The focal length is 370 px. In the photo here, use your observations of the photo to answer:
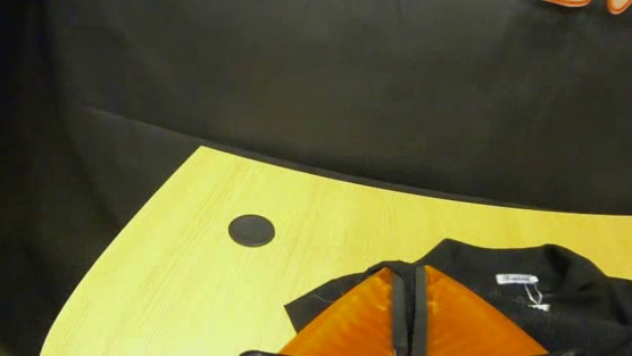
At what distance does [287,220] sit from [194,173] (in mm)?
148

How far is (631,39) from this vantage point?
1.010 ft

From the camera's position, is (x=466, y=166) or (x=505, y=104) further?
(x=466, y=166)

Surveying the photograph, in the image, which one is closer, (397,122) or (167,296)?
(167,296)

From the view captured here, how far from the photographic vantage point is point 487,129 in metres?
0.451

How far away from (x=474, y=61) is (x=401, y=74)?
0.097 meters

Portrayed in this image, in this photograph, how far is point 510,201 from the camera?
0.520 meters

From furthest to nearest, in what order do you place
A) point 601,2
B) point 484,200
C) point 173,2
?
point 484,200, point 173,2, point 601,2

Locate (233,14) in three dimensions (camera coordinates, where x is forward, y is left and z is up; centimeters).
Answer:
(43.0, 12.3, 23.6)

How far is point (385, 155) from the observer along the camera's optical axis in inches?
19.96

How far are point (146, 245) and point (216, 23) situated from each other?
0.332 m

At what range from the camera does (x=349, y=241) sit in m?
0.405

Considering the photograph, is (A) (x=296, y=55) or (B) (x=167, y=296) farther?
(A) (x=296, y=55)

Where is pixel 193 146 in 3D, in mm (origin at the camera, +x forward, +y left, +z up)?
(565, 201, 48)

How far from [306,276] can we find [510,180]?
0.353m

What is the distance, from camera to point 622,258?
0.371 meters

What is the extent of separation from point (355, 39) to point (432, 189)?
277 millimetres

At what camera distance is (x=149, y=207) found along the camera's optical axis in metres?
0.407

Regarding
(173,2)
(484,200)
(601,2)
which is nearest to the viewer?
(601,2)

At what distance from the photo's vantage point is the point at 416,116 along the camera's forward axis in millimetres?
462

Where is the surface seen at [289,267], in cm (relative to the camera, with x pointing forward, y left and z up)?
(36.4, 3.1, -10.6)

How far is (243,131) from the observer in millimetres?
530

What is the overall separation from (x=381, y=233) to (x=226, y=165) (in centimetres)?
23.0
